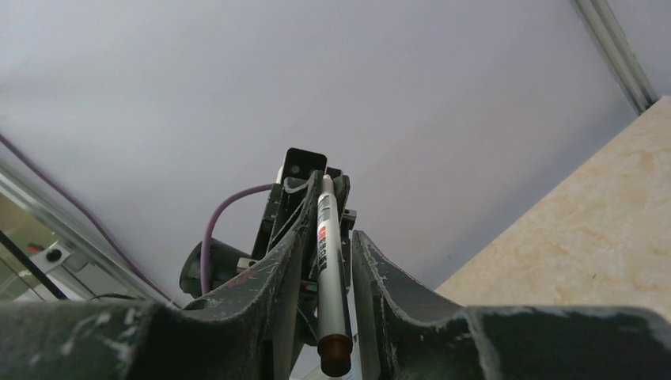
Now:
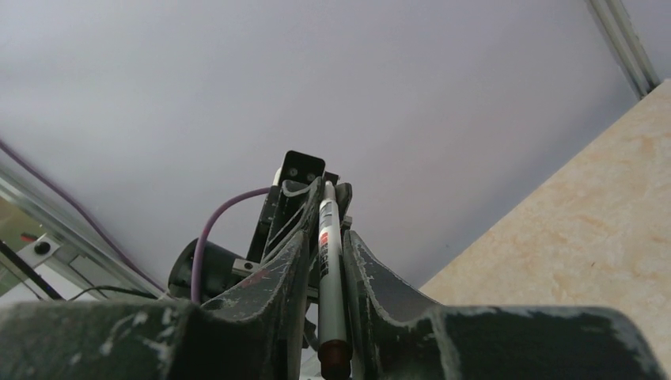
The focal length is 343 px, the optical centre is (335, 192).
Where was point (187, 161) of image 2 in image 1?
[196, 172]
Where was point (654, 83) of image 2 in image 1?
[652, 100]
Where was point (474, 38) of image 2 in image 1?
[475, 55]
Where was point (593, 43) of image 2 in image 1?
[592, 61]
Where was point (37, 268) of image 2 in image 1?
[48, 275]
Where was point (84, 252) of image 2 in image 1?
[93, 259]
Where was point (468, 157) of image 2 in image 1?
[471, 171]
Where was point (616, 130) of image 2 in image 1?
[615, 145]
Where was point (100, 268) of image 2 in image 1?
[109, 276]
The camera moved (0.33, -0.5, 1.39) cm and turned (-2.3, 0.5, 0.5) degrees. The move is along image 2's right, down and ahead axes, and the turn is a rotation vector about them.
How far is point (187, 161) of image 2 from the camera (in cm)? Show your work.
Same point in image 1: (196, 172)
Lens distortion: small
Without the rotation = (196, 172) rotated by (2.3, -0.5, -0.5) degrees = (192, 159)
Parallax in x = 192 − 187 = 5 px, too small to triangulate
Depth ≈ 64.1 cm
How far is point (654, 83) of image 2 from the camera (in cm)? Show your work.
Same point in image 1: (652, 100)
Lens distortion: small
Without the rotation = (652, 100) rotated by (2.3, -0.5, -0.5) degrees = (649, 83)
Parallax in x = 649 − 654 = -5 px, too small to triangulate
Depth ≈ 67.4 cm
